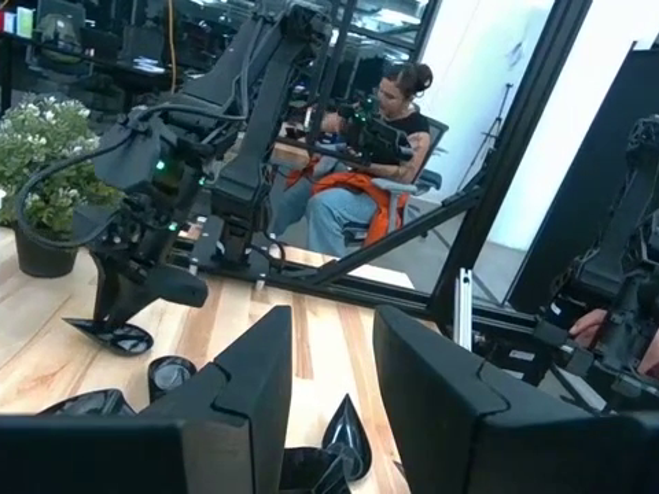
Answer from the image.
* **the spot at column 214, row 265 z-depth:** 69 centimeters
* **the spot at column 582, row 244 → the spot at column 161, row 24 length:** 348 centimeters
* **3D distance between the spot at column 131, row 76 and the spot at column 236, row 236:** 348 centimeters
